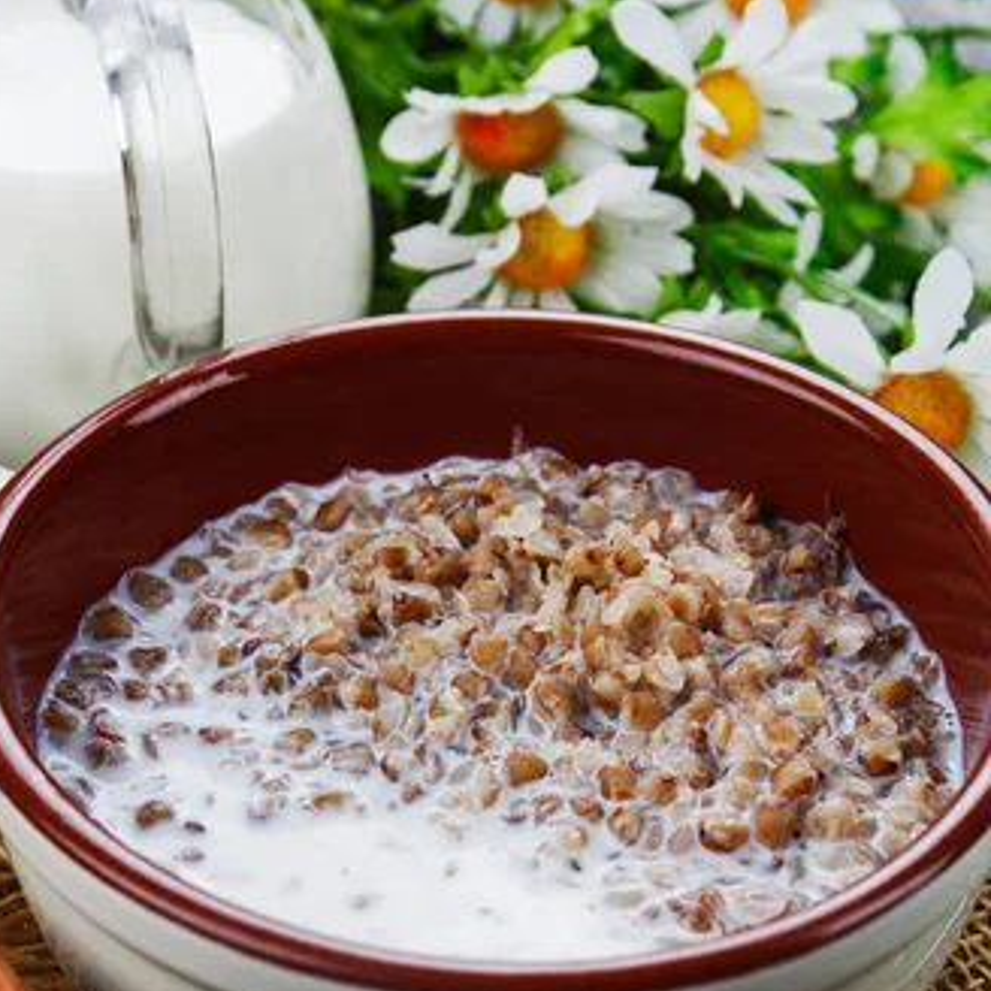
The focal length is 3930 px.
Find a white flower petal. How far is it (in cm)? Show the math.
Location: (938, 309)
Endpoints: (916, 370), (956, 249)
Apparent size = √((956 - 916)² + (370 - 249)²) = 127 px
Physical size ≈ 2.2 cm
Depth = focal length × physical size / apparent size = 3930 × 2.2 / 127 = 68.1 cm
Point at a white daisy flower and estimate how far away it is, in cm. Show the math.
Location: (560, 246)
Endpoints: (400, 264), (687, 225)
Apparent size = √((687 - 400)² + (264 - 225)²) = 290 px
Physical size ≈ 5.3 cm
Depth = focal length × physical size / apparent size = 3930 × 5.3 / 290 = 71.8 cm
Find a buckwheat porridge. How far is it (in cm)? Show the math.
Location: (506, 711)
Endpoints: (43, 702), (950, 720)
Apparent size = √((950 - 43)² + (720 - 702)²) = 907 px
Physical size ≈ 14.0 cm
Depth = focal length × physical size / apparent size = 3930 × 14.0 / 907 = 60.7 cm
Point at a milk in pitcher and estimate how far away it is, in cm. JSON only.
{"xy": [49, 213], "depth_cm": 67.3}
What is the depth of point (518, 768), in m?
0.59
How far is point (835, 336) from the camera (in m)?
0.68
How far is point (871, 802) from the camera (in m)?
0.59
